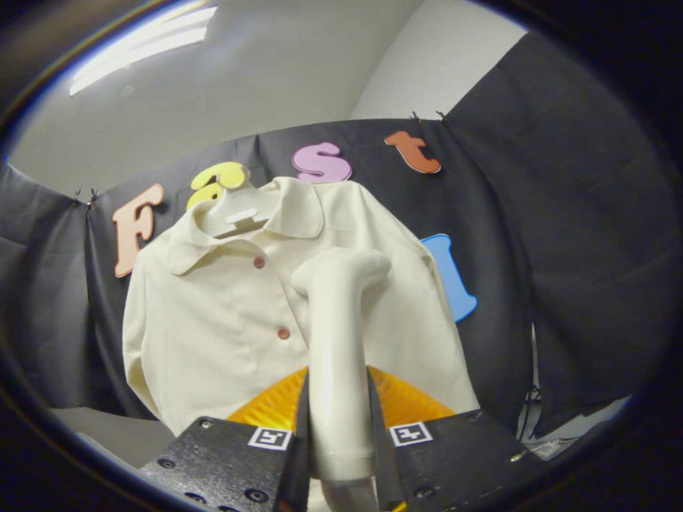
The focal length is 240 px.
Q1. How far does the camera sit from pixel <217, 393>? Answer in a sentence.
A1. The camera sees pixel <217, 393> at a depth of 0.197m.

Q2. Would you say the garment steamer at pixel <336, 345> or the cream shirt at pixel <219, 314> is farther from the camera? Answer in a sentence.
A2. Checking the garment steamer at pixel <336, 345> against the cream shirt at pixel <219, 314>, the farther from the camera turns out to be the cream shirt.

Q3. What's the as-the-crow-flies distance from the cream shirt at pixel <219, 314> to the garment steamer at pixel <336, 345>? Answer in a sentence.
A3. distance from the cream shirt at pixel <219, 314> to the garment steamer at pixel <336, 345> is roughly 0.181m

Q4. Of pixel <521, 356> and pixel <355, 139>, which is a longer way from the camera? Answer in a sentence.
A4. Measured from the camera, the farther of pixel <521, 356> and pixel <355, 139> is pixel <355, 139>.

Q5. Estimate the camera's range to pixel <155, 181>. Answer in a sentence.
A5. Judging by eye, pixel <155, 181> is 0.686m from the camera.

Q6. how far pixel <521, 356> from pixel <193, 312>
Answer in a sentence.
A6. Going straight from pixel <521, 356> to pixel <193, 312> covers 0.919m.

